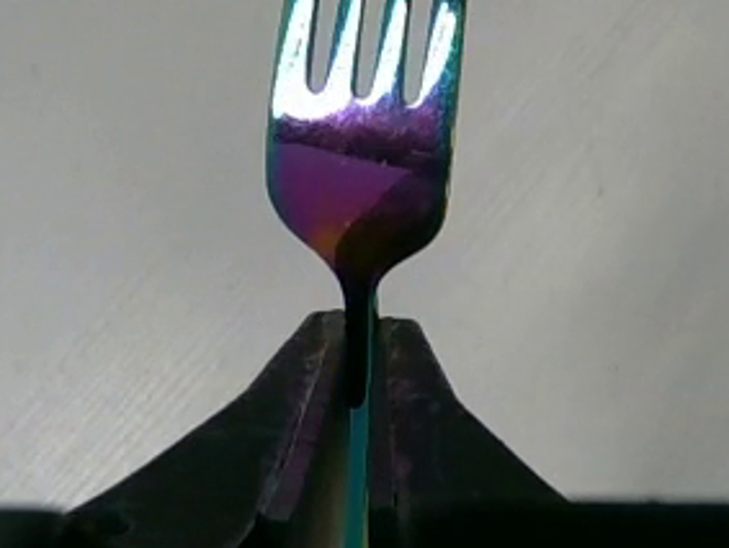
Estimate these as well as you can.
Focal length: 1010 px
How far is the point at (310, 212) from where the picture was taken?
5.0 in.
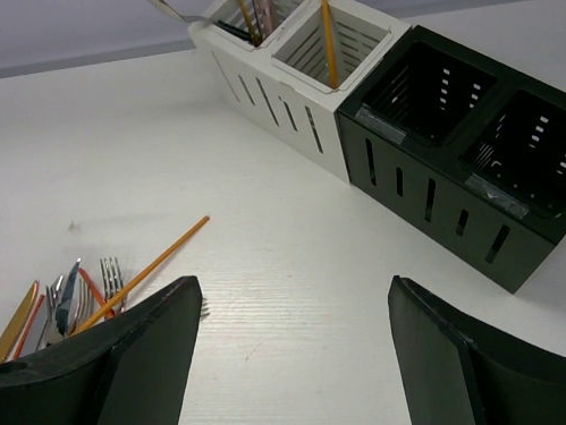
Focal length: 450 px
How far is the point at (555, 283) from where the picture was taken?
15.2 in.
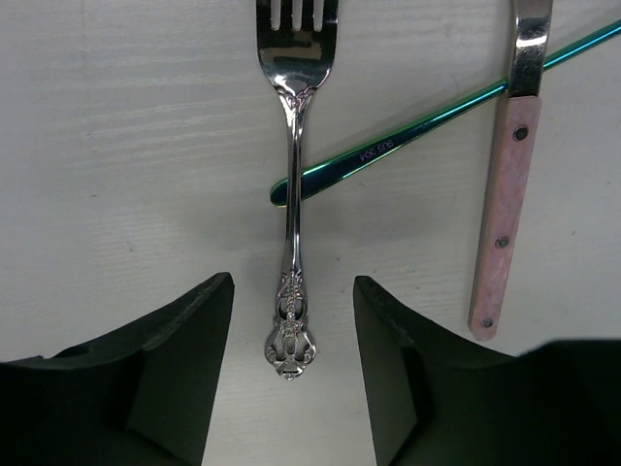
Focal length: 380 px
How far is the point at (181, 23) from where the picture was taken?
4.8 in.
